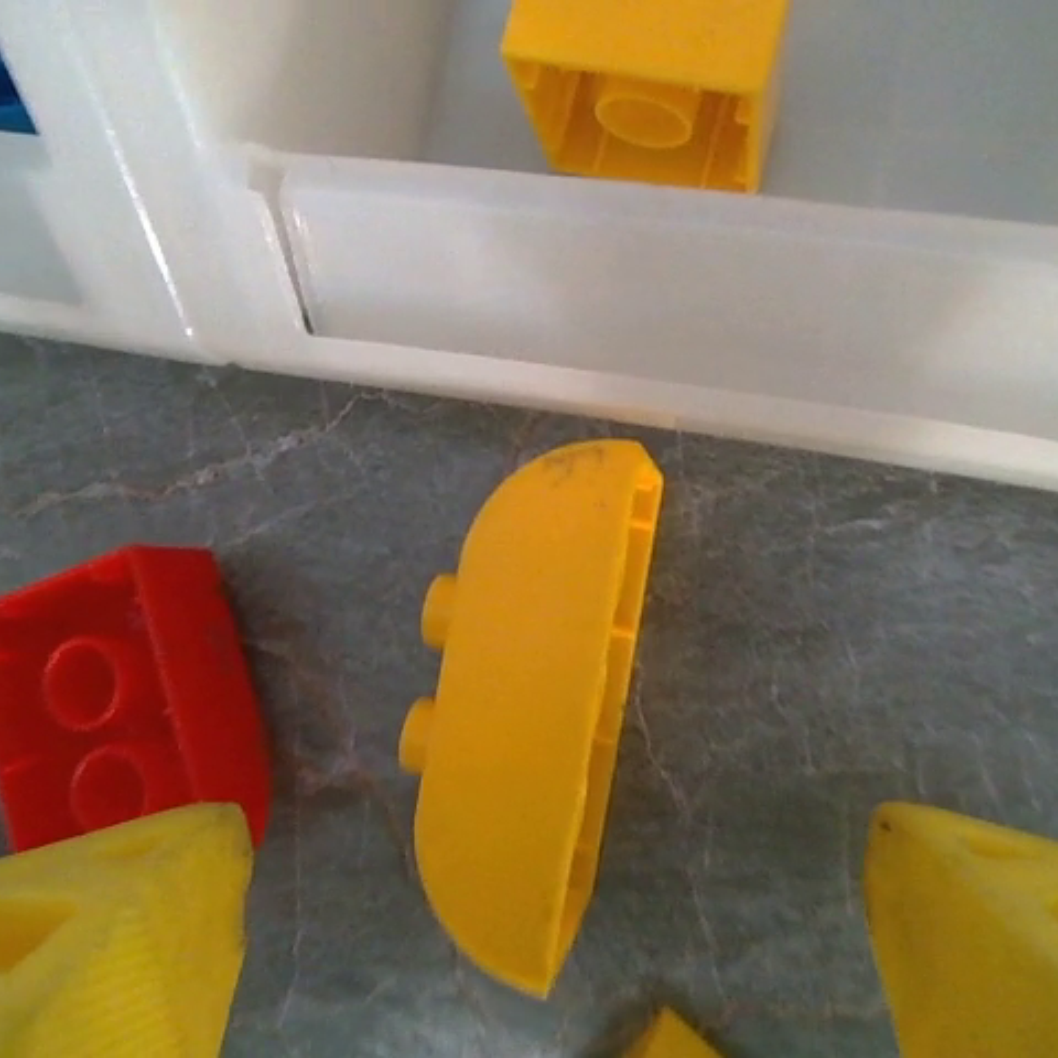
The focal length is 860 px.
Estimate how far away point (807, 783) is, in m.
0.122
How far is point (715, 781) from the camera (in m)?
0.124
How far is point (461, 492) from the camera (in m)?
0.135
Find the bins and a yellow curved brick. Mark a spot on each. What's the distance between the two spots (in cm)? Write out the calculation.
Bins: pixel (724, 243), depth ≈ 8.4 cm
Yellow curved brick: pixel (527, 708), depth ≈ 9.9 cm
Difference in the image plane ≈ 5.2 cm
Depth difference = 9.9 - 8.4 = 1.5 cm
Total distance = √(difference in the image plane² + depth difference²) = √(5.2² + 1.5²) = 5.4 cm
